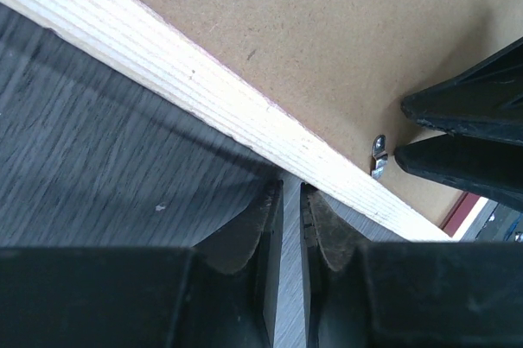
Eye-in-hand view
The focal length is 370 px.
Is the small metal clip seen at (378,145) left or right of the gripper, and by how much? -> Around 4.0 cm right.
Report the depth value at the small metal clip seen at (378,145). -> About 17.1 cm.
